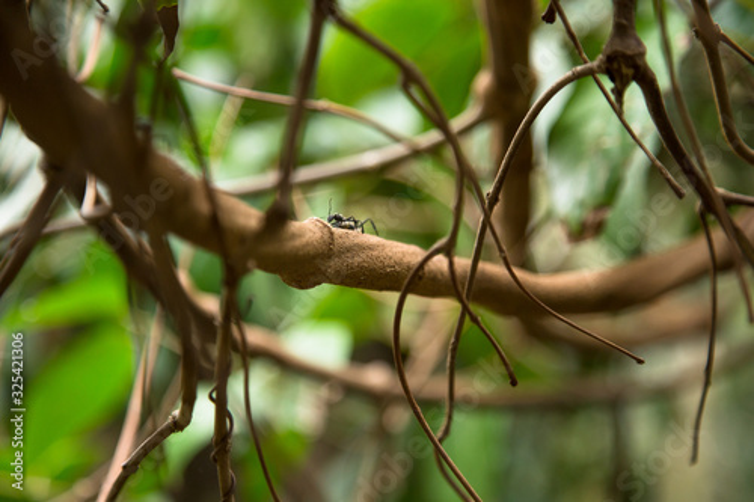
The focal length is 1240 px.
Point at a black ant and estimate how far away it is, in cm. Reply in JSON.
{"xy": [347, 222], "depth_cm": 36.0}
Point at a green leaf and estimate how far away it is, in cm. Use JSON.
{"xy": [76, 394], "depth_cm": 55.3}
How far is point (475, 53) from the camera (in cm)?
56.2
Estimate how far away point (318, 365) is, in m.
0.568
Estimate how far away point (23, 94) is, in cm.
25.6
